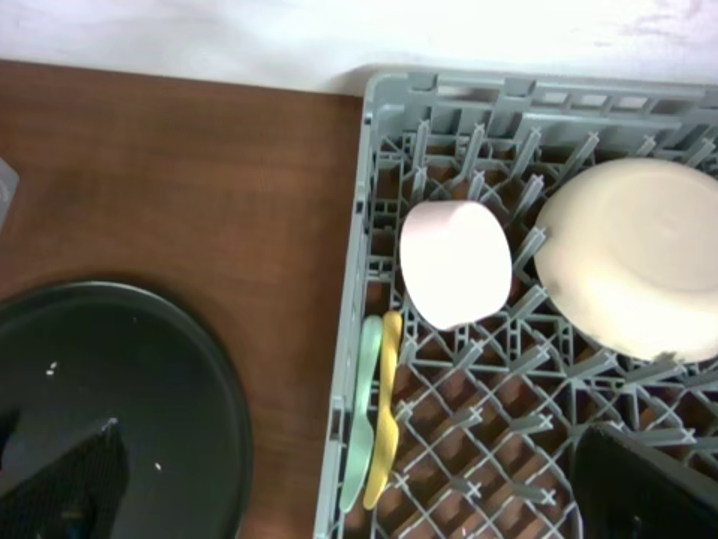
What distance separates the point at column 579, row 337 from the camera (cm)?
The depth is 47.6 cm.

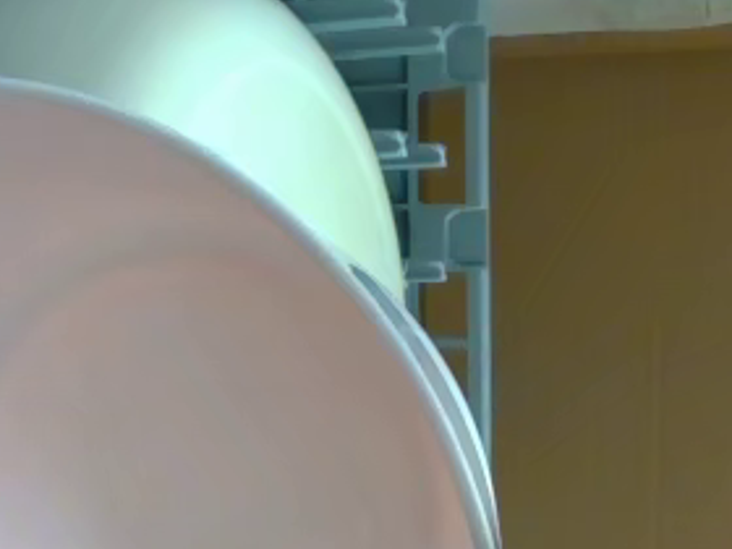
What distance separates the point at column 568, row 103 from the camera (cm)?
The depth is 65.6 cm.

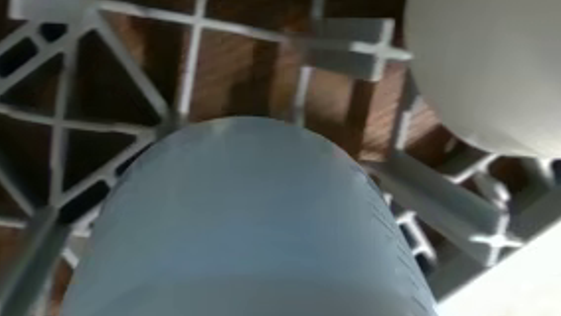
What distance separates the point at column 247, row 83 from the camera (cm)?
The depth is 22.3 cm.

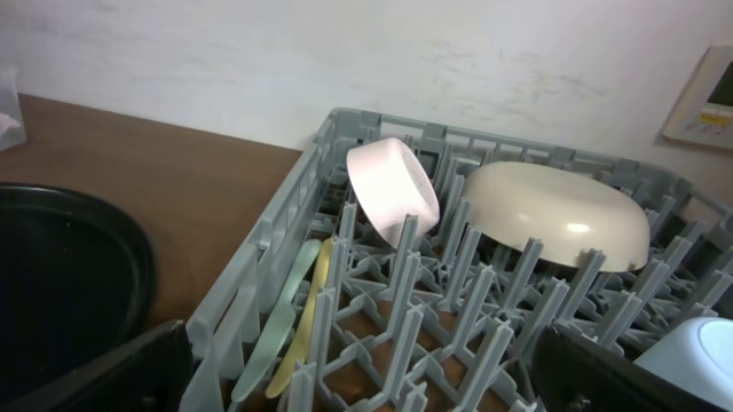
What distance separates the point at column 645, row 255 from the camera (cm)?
The depth is 35.1 cm.

